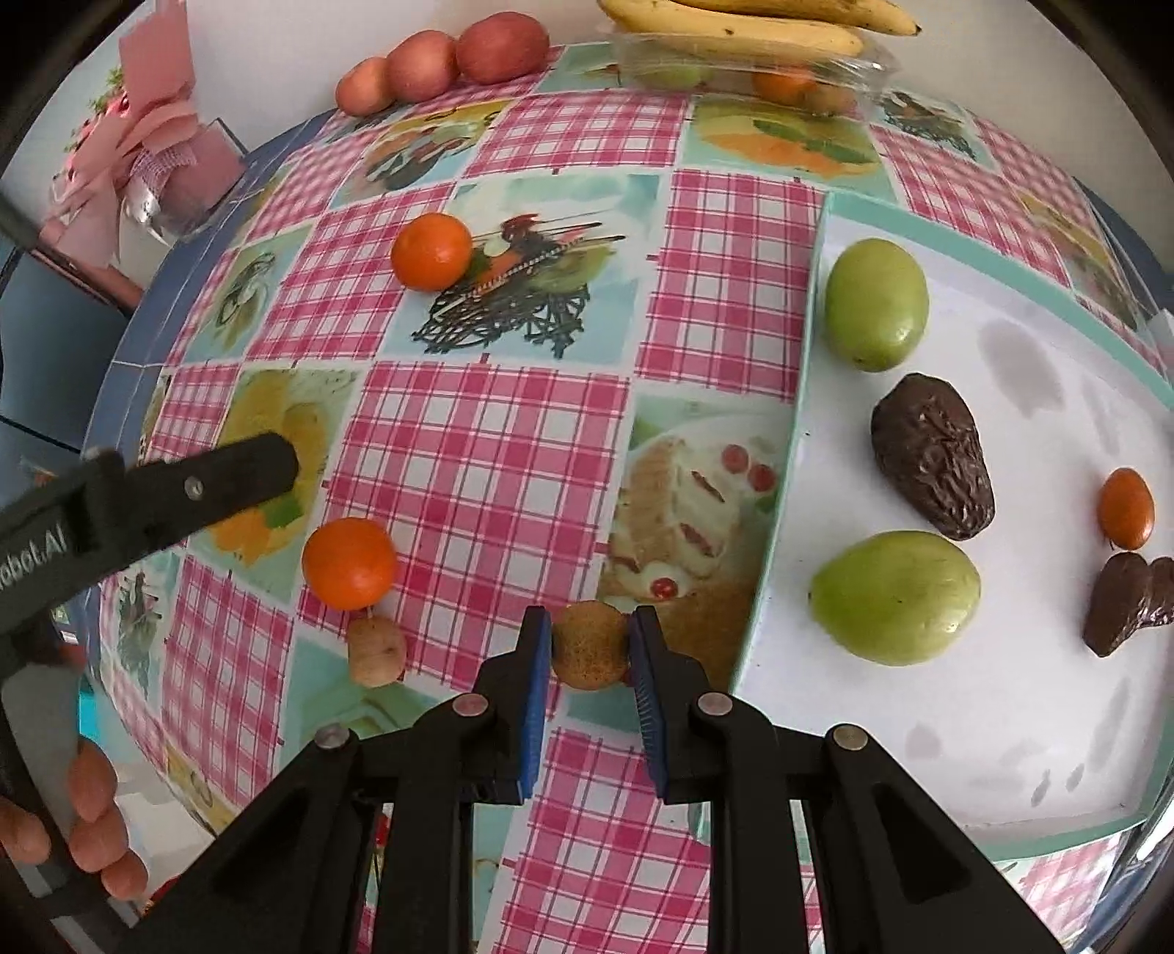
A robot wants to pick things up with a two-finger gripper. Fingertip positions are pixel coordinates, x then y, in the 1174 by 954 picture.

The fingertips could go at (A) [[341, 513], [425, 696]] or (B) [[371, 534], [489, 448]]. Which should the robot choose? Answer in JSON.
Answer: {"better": "A", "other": "finger_hits_object"}

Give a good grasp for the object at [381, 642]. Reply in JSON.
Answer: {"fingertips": [[332, 633], [435, 556]]}

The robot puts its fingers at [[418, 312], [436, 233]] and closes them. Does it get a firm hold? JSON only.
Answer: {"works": true}

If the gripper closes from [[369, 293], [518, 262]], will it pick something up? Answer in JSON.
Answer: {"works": true}

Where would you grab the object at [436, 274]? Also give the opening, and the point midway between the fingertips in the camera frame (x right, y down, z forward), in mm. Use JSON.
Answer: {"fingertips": [[388, 304], [494, 230]], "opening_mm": 61, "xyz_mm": [-68, -112, 183]}

